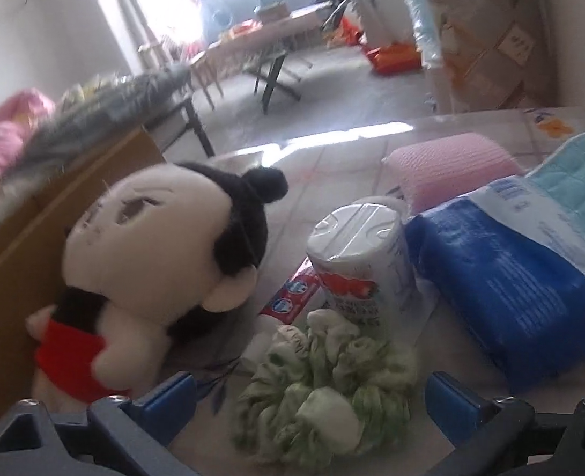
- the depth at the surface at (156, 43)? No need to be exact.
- 2810 millimetres
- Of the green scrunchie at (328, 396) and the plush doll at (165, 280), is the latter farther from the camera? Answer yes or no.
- yes
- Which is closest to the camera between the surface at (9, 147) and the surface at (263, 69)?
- the surface at (9, 147)
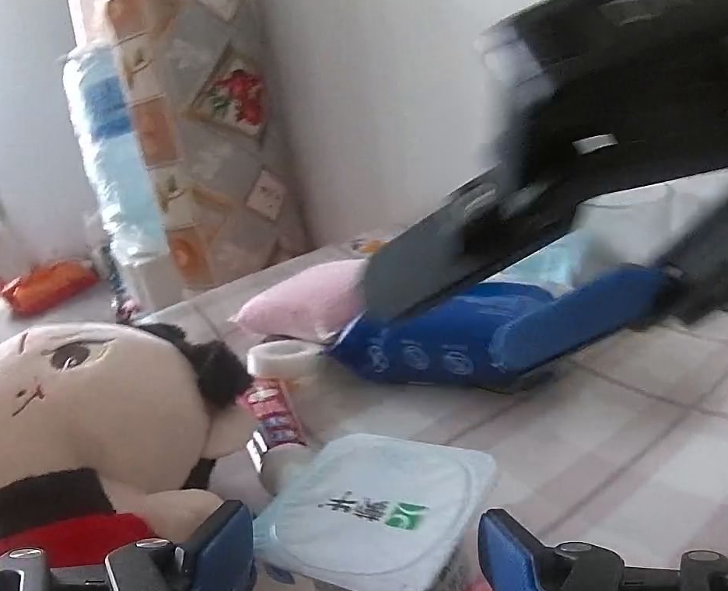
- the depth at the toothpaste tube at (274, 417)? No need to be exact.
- 281 millimetres
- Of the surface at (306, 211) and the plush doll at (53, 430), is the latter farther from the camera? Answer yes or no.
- no
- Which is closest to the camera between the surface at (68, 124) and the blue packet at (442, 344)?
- the blue packet at (442, 344)
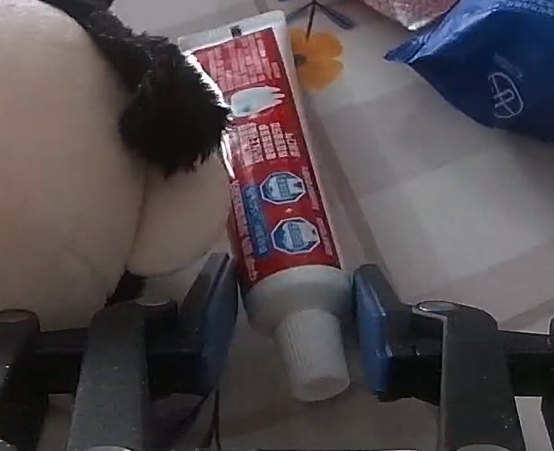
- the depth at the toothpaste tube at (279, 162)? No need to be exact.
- 151 millimetres
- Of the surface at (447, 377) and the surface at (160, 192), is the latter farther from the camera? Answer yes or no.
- yes
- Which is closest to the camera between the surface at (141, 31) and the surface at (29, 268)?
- the surface at (29, 268)
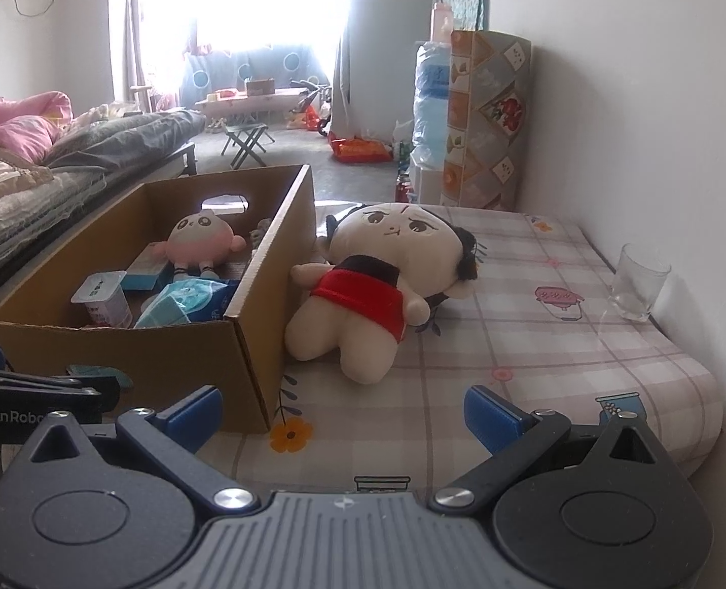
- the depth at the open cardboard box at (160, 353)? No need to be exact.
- 224 millimetres
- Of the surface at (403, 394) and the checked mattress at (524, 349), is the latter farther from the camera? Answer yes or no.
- yes
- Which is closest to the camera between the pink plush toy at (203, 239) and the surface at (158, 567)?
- the surface at (158, 567)
